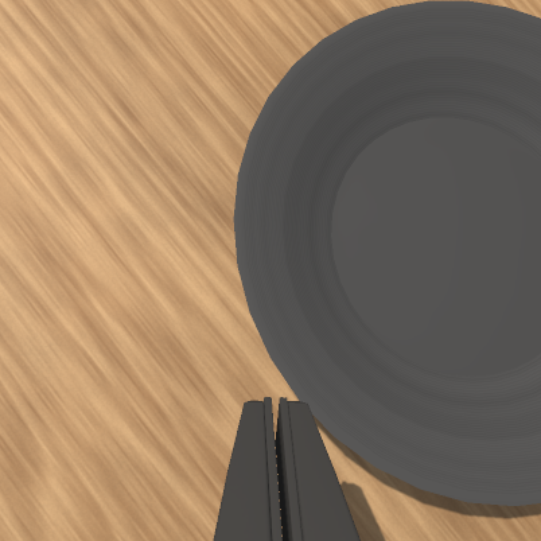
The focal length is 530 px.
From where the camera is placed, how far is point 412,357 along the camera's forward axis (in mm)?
191

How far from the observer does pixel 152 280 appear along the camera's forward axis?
182mm

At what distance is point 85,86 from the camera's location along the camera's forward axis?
18.9 cm

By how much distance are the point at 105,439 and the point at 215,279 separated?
0.209 feet

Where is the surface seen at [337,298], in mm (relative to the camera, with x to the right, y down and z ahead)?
(23, 9, 187)

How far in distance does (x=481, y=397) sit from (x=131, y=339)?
12.0cm

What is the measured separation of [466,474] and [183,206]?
125 mm

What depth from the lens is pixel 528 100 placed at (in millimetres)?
210

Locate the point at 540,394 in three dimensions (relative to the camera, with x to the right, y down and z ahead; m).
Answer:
(0.091, 0.042, 0.192)

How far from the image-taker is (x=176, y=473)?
17.4 centimetres

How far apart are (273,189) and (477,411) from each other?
0.101 m

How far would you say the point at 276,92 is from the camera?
0.178 m

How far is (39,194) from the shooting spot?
179 millimetres

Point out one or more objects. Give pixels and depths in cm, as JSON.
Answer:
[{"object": "plate", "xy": [438, 248], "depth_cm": 20.0}]

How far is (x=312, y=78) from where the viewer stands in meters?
0.184
